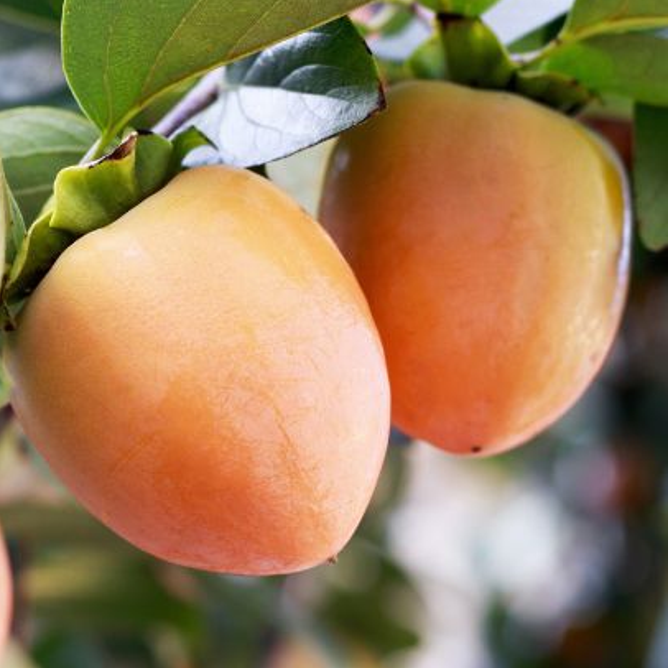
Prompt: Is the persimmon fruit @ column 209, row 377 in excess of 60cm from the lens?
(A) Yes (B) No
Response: B

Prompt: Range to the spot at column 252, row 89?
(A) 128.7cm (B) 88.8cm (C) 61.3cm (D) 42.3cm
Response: D

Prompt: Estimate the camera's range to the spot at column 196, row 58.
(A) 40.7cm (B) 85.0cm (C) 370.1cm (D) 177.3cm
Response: A

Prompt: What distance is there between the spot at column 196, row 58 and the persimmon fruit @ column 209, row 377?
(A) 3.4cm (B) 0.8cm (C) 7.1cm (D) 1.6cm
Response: C

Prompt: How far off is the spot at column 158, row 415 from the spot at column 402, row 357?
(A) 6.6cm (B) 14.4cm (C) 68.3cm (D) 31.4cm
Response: A

